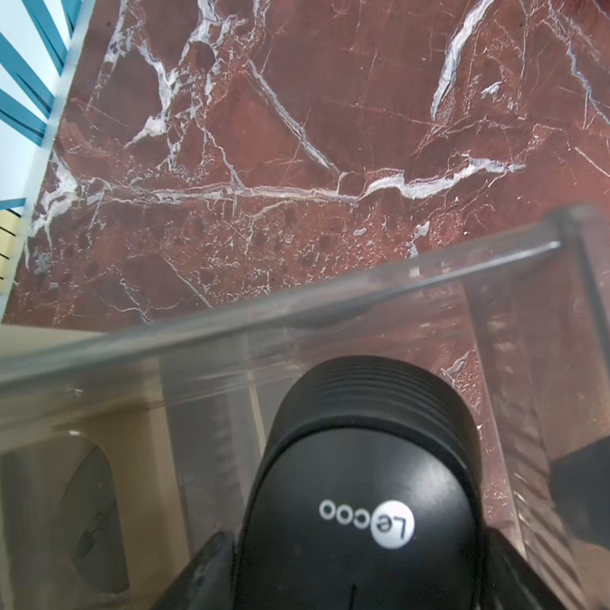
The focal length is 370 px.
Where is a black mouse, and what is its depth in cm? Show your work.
Location: (357, 463)
Edge pixels: (246, 511), (481, 514)
Size in the image = sqrt((481 - 246)**2 + (514 - 511)**2) = 235 px
True size ~ 5.4 cm
Depth = focal length * true size / size in the image = 370 * 5.4 / 235 = 8.5 cm
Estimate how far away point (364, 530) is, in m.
0.08
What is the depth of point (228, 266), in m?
0.30
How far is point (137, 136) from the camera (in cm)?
32.1
